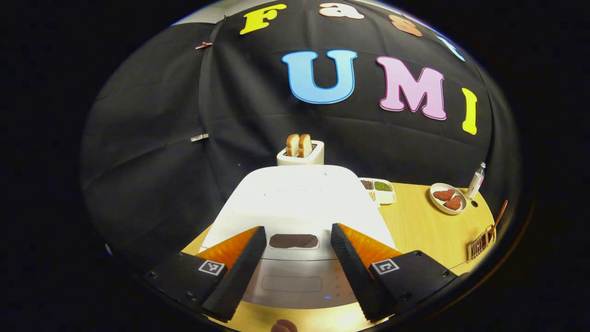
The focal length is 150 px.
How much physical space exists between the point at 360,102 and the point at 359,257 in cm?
62.4

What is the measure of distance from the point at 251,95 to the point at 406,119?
0.717m

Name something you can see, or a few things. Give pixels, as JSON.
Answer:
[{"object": "button", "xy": [292, 283]}, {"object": "cooker", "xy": [295, 207]}]

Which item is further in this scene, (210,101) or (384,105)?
(210,101)

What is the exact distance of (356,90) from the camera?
0.495 m

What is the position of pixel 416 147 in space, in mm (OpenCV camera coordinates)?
(540, -111, 491)

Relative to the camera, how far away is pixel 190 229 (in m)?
0.653

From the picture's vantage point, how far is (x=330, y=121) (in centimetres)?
58.5

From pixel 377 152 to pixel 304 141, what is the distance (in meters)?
0.359

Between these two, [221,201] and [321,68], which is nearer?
[321,68]

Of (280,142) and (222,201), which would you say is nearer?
(280,142)

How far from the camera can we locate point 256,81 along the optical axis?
0.565 metres

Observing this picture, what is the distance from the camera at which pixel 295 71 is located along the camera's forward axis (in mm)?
518

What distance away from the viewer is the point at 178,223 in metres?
0.585

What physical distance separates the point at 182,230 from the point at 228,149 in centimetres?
63.5

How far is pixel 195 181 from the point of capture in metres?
0.686

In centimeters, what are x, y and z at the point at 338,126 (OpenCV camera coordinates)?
(18.3, -20.8, 58.5)

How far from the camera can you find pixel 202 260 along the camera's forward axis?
68mm
